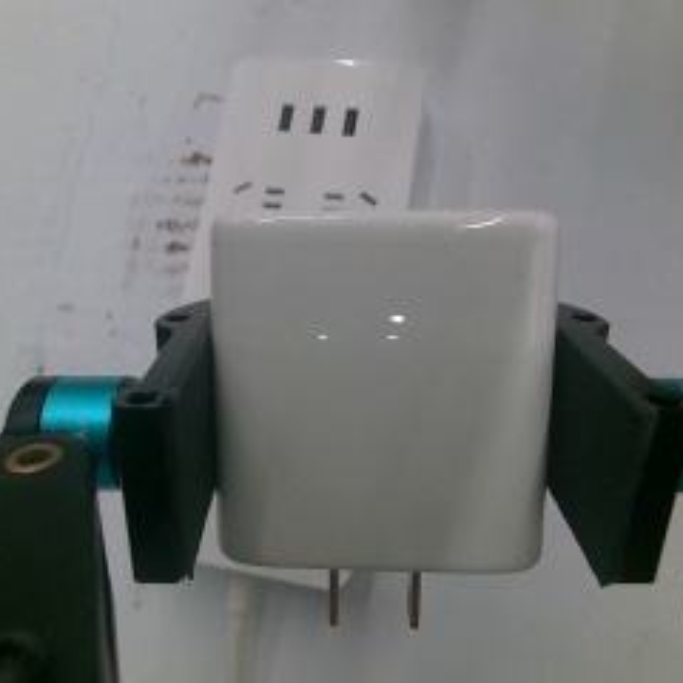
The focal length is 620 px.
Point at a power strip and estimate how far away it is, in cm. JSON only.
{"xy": [320, 118], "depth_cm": 26.2}
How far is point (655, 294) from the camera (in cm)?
25.3
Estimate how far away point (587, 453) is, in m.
0.082
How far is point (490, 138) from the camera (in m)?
0.279
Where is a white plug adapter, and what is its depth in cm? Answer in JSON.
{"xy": [382, 308], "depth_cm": 8.6}
